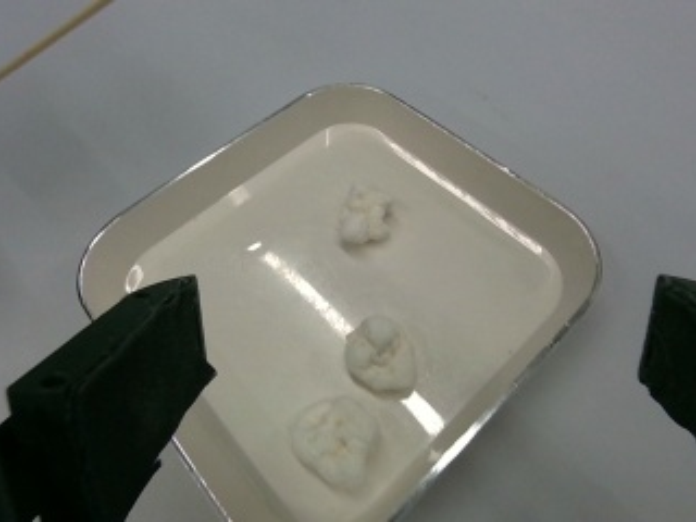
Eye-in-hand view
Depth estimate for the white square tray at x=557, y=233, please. I'd say 0.170 m.
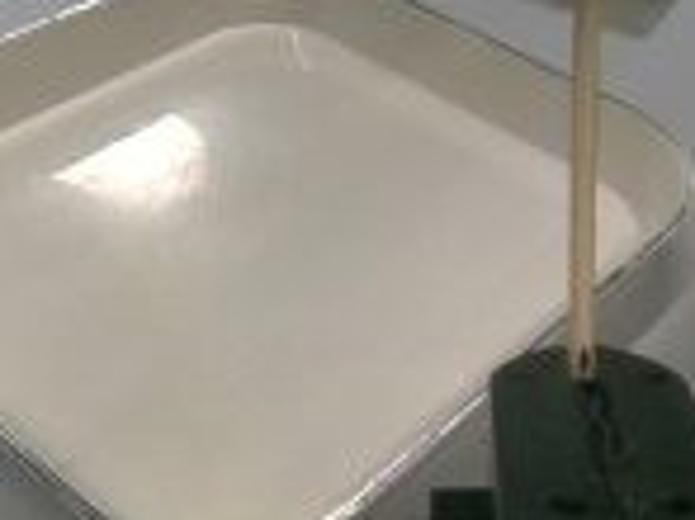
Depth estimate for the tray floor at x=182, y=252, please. I'd say 0.222 m.
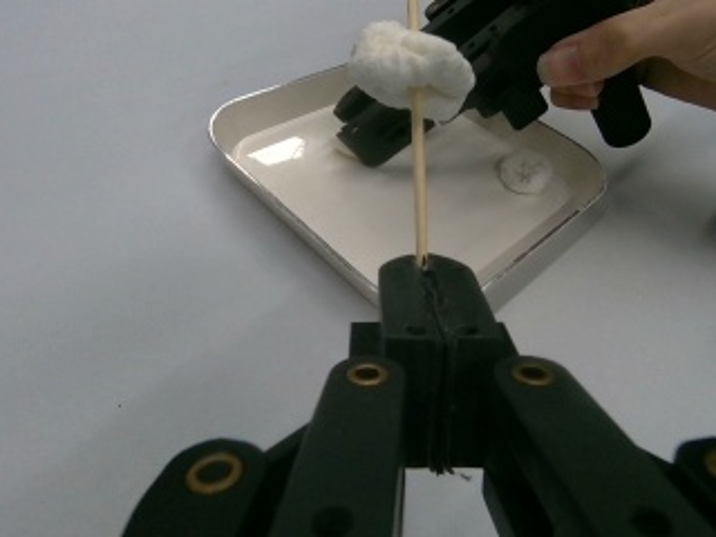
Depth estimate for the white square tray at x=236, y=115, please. I'd say 0.233 m.
